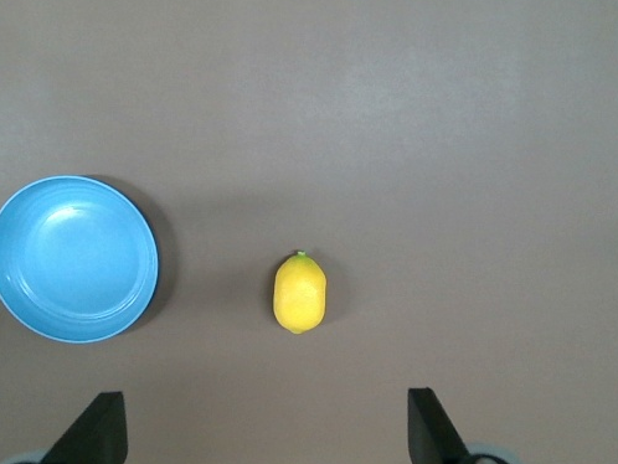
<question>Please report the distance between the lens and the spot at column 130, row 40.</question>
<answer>52.8 centimeters</answer>
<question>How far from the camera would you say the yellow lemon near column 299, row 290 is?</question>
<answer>52.0 centimeters</answer>
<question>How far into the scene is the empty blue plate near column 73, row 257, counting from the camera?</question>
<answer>56.6 centimeters</answer>
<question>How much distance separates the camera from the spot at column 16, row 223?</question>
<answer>54.8 centimeters</answer>
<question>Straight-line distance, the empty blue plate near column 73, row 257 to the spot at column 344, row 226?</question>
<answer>32.4 centimeters</answer>
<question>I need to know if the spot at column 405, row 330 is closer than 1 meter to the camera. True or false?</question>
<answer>true</answer>
